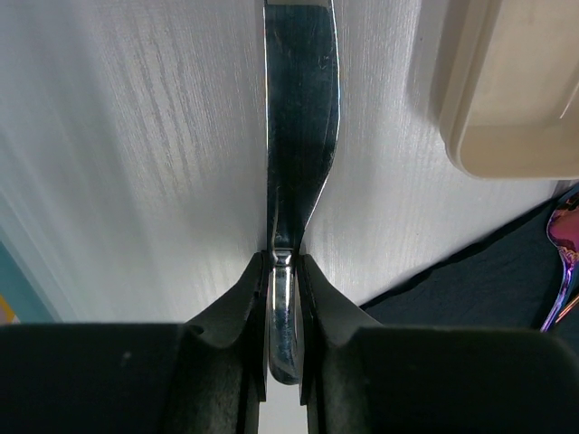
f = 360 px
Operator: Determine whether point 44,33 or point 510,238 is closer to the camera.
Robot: Point 44,33.
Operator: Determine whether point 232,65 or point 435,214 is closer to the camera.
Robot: Point 232,65.
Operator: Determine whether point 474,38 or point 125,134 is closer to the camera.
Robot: Point 474,38.
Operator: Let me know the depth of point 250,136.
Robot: 11.7 centimeters.
